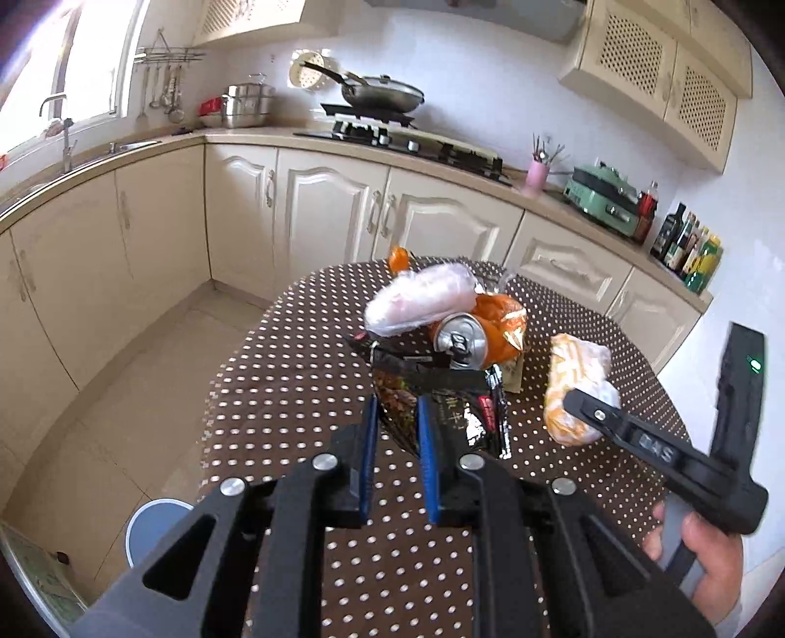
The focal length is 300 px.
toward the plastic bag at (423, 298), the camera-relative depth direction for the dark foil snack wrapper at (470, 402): farther
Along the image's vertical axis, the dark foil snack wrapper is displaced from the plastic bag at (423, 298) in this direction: down.
